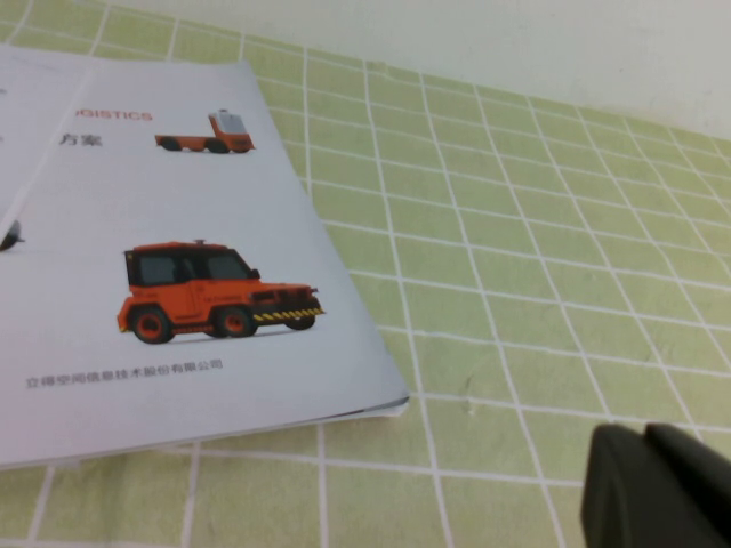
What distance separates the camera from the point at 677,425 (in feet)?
1.082

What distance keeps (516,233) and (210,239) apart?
7.24 inches

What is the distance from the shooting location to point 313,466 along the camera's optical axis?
25.2 cm

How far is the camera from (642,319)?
38.1 cm

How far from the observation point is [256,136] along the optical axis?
0.386 metres

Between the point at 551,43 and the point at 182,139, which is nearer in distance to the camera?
the point at 182,139

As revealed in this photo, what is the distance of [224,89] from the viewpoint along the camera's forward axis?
410mm

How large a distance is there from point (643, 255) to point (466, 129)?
14.3 centimetres

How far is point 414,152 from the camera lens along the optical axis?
43.2 cm

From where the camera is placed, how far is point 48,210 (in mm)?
297

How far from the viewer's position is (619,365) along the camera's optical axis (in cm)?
34.7

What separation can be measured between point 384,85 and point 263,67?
0.290 feet

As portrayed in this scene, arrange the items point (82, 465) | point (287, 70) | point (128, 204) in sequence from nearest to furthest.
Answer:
point (82, 465) < point (128, 204) < point (287, 70)

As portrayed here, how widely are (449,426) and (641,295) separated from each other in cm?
17.6

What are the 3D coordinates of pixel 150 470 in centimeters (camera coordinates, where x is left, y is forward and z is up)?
(6.9, 23.1, -6.3)

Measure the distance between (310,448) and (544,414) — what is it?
4.44 inches

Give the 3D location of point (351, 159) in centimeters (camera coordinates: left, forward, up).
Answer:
(0.2, 40.4, 7.3)

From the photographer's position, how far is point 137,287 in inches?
11.09

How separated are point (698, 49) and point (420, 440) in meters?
0.433

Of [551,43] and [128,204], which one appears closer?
[128,204]

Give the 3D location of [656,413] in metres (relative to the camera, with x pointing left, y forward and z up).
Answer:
(-0.144, 0.330, -0.063)

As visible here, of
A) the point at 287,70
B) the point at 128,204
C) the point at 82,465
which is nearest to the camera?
the point at 82,465

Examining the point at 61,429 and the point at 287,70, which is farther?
the point at 287,70
